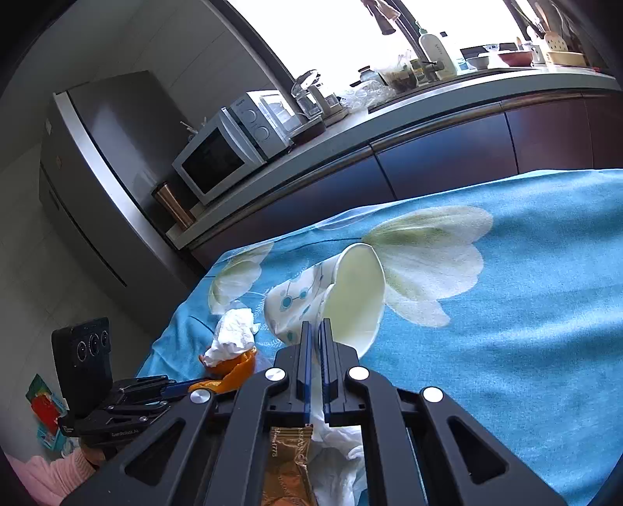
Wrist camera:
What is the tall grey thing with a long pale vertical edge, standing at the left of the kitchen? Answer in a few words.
A refrigerator
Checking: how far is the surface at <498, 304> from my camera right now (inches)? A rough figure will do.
5 in
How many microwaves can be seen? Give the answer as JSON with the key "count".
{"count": 1}
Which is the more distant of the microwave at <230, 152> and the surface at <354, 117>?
The microwave at <230, 152>
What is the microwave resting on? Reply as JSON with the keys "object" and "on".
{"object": "microwave", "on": "kitchen counter"}
